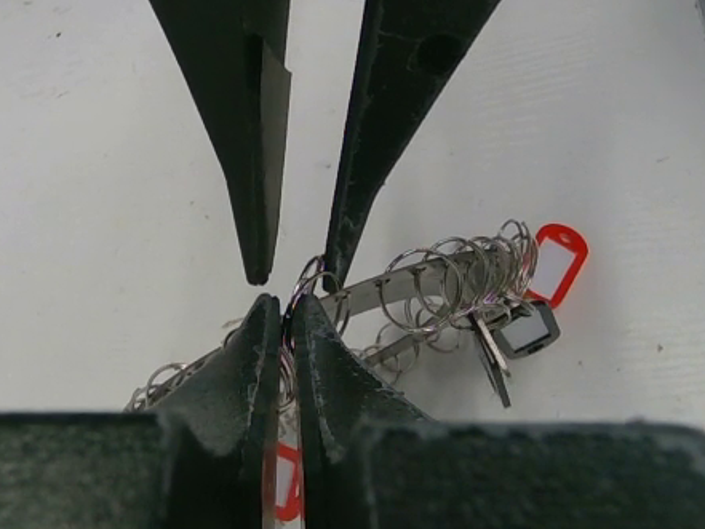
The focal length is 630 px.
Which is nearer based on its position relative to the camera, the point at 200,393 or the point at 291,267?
the point at 200,393

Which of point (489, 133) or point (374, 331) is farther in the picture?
point (489, 133)

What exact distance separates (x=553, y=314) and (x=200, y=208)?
0.665 ft

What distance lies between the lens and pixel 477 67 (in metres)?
0.332

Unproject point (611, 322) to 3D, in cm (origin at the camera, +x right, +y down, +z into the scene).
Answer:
(10.3, 2.3, 26.2)

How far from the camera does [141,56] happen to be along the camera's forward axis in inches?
17.35

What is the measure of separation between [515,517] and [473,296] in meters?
0.162

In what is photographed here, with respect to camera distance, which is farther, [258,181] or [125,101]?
[125,101]

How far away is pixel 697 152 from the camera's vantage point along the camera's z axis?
276 mm

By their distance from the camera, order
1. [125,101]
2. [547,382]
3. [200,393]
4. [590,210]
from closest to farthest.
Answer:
[200,393]
[547,382]
[590,210]
[125,101]

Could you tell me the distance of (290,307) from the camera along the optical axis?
0.466ft

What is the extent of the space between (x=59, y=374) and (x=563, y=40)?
1.078 feet

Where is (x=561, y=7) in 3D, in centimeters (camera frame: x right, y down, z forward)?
(10.8, -13.4, 32.9)

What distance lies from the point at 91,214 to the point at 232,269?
0.404 feet

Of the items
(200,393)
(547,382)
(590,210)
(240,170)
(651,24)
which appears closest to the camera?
(200,393)

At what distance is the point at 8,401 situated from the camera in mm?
357

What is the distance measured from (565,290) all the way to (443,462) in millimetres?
252

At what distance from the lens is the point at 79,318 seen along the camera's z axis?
36.3cm

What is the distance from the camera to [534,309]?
0.819 ft

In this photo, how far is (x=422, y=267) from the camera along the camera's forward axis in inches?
7.03

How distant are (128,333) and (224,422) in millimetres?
292

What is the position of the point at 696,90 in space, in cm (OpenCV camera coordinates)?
(15.1, -7.7, 28.7)

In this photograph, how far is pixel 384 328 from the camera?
0.287 metres
